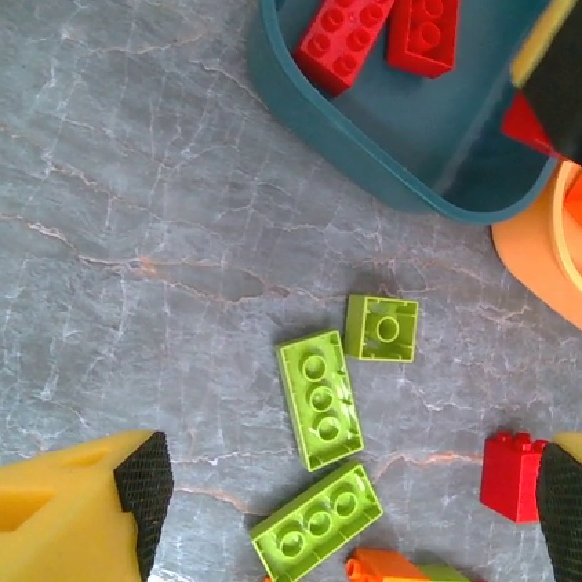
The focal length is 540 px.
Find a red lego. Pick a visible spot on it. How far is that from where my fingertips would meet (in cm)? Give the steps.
Where the fingertips would meet: pixel (354, 458), depth ≈ 9.4 cm
Red lego: pixel (516, 476), depth ≈ 30.3 cm
Forward = object depth − fingertip depth = 30.3 − 9.4 = 20.9 cm
Right of the fingertips ≈ 9.4 cm
Down from the fingertips ≈ 8.8 cm
Distance = √(forward² + right² + down²) = √(20.9² + 9.4² + 8.8²) = 24.5 cm
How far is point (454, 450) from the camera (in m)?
0.320
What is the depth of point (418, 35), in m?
0.283
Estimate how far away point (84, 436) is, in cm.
23.2
